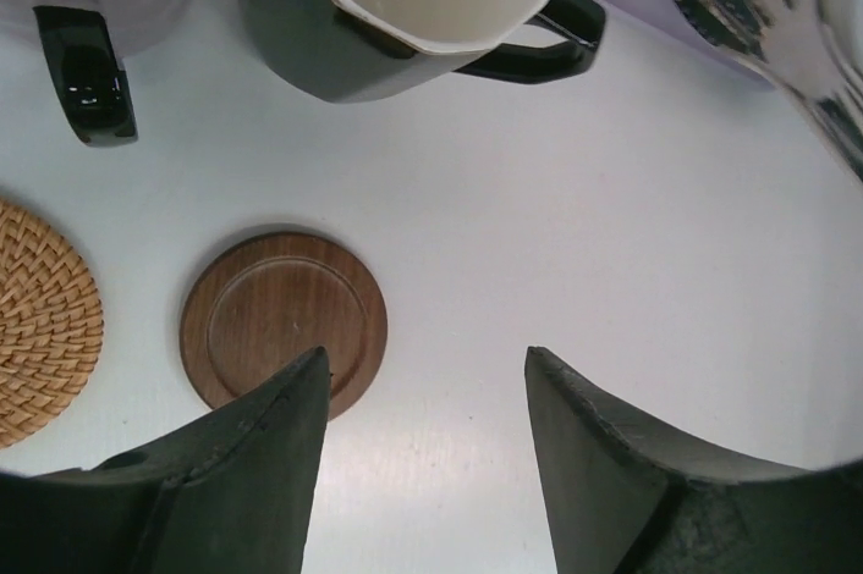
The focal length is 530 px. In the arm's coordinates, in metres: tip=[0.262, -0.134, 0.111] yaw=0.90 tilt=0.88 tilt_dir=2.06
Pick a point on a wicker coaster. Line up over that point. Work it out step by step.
Wicker coaster: at (7, 312)
Spot straight below the gripper: (334, 315)
Error right in the picture ≈ -0.120 m
Error up in the picture ≈ 0.010 m
Picture right, in the arm's axes = (cos(yaw), sin(yaw)) = (cos(0.90), sin(0.90)) = (0.622, 0.783)
Picture up, in the arm's axes = (-sin(yaw), cos(yaw)) = (-0.783, 0.622)
Move = error right × picture right + error up × picture up = -0.120 × (0.622, 0.783) + 0.010 × (-0.783, 0.622) = (-0.082, -0.088) m
Target = tip + move = (0.262, -0.134) + (-0.082, -0.088) = (0.180, -0.222) m
Distance to move = √((-0.082)² + (-0.088)²) = 0.120 m
Lined up already (within 0.02 m)? 0.120 ≥ 0.02, so no
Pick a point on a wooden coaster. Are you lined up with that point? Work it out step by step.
Wooden coaster: at (284, 298)
Spot straight below the gripper: (334, 315)
Error right in the picture ≈ -0.022 m
Error up in the picture ≈ 0.009 m
Picture right, in the arm's axes = (cos(yaw), sin(yaw)) = (cos(0.90), sin(0.90)) = (0.622, 0.783)
Picture up, in the arm's axes = (-sin(yaw), cos(yaw)) = (-0.783, 0.622)
Move = error right × picture right + error up × picture up = -0.022 × (0.622, 0.783) + 0.009 × (-0.783, 0.622) = (-0.021, -0.012) m
Target = tip + move = (0.262, -0.134) + (-0.021, -0.012) = (0.241, -0.146) m
Distance to move = √((-0.021)² + (-0.012)²) = 0.024 m
Lined up (within 0.02 m)? 0.024 ≥ 0.02, so no
